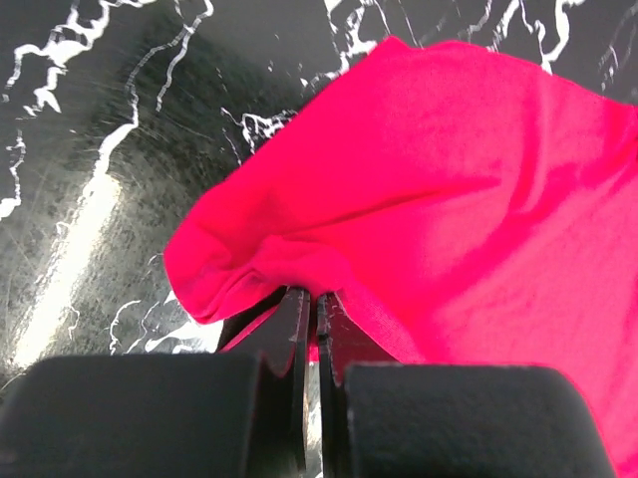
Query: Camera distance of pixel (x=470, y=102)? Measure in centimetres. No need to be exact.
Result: 26cm.
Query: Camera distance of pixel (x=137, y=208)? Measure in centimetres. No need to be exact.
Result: 23cm.
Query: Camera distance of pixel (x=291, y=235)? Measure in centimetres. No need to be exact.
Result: 22cm.
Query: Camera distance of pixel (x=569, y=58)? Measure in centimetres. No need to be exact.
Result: 30cm.
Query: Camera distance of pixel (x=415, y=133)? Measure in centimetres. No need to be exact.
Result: 25cm.
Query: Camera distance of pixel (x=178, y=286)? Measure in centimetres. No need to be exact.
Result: 21cm.
